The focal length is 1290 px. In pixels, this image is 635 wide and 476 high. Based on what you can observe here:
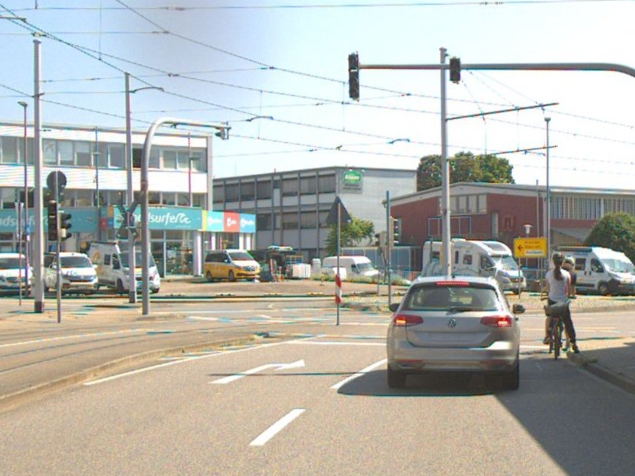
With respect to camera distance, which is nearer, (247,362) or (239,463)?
(239,463)

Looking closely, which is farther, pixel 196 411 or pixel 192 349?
pixel 192 349

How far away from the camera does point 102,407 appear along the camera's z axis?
1498cm

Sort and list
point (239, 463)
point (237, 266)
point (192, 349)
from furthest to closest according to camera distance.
1. point (237, 266)
2. point (192, 349)
3. point (239, 463)

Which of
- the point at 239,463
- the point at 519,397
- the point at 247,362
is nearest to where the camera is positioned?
the point at 239,463

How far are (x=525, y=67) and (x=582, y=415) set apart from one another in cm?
1907

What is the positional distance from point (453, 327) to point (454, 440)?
4787 millimetres

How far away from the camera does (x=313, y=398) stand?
1596 centimetres

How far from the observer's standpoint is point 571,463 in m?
10.3

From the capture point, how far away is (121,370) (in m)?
21.0

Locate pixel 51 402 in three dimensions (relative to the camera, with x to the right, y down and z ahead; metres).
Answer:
(-3.16, 1.87, 15.65)

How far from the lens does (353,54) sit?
33.7 m

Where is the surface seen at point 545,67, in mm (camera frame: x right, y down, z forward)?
(5649, -4032, 31737)

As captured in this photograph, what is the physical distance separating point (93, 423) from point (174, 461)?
303 cm

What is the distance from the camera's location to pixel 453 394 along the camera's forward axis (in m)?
16.6

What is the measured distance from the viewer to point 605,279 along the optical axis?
71.5 meters

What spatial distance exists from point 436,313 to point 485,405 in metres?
1.90

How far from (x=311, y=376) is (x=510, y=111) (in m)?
31.8

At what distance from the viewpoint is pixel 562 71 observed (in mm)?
31587

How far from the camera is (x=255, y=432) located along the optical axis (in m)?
12.5

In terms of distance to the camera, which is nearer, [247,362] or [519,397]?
[519,397]

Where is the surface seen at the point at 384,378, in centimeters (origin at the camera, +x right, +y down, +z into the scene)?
(99, 198, 1896)

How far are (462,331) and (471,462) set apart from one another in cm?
616
